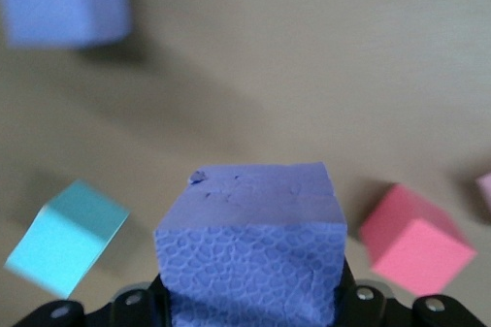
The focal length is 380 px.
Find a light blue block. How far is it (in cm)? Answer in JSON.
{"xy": [74, 227], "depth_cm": 30.7}
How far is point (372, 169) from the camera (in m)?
0.343
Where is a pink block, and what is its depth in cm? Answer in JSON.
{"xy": [419, 249], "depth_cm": 29.9}
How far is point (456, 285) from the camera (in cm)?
37.9
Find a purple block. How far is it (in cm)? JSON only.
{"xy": [250, 239], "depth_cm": 11.3}
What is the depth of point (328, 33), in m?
0.307
